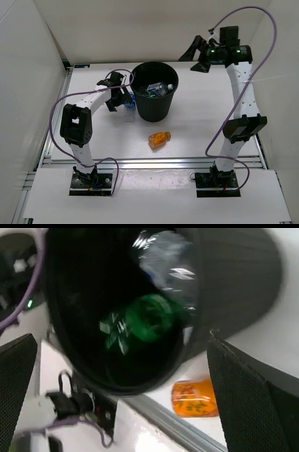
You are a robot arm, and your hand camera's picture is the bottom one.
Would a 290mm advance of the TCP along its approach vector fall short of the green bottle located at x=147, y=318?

no

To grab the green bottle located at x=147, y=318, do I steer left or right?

right

